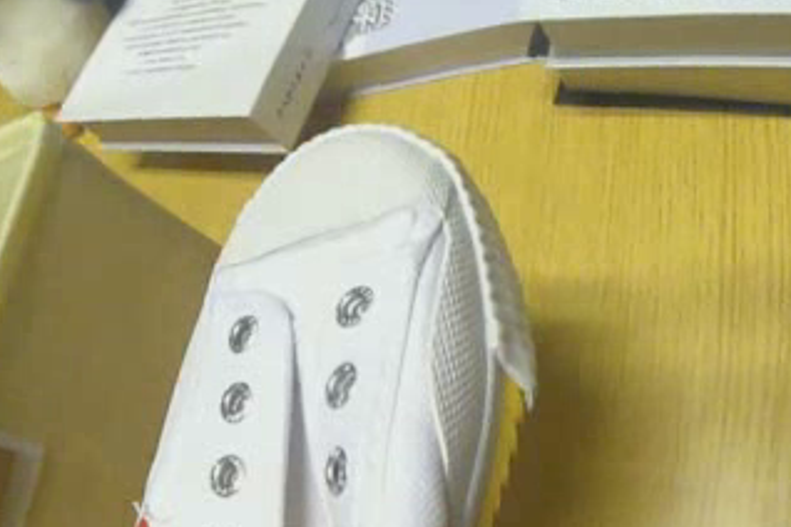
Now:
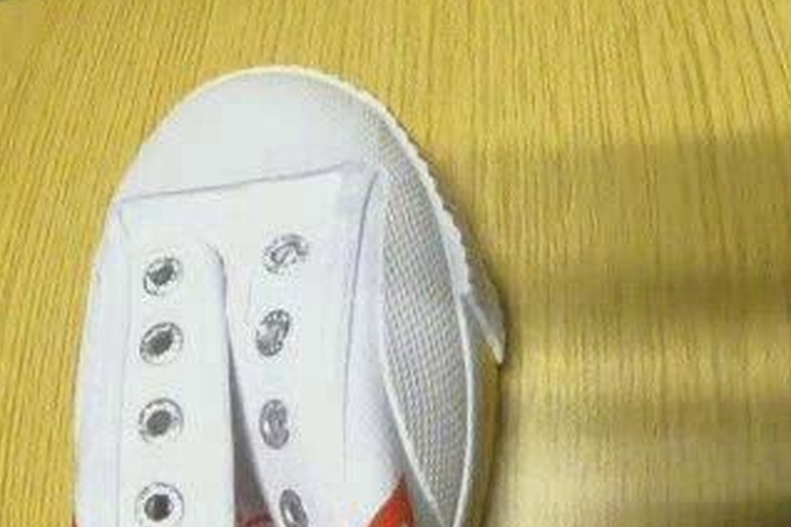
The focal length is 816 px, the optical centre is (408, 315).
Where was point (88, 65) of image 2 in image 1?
out of view
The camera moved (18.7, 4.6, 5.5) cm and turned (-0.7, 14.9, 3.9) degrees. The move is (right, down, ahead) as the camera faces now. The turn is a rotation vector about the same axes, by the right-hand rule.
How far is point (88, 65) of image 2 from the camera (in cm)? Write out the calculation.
Same point in image 1: out of view, so can't triangulate
Estimated depth ≈ 26.1 cm
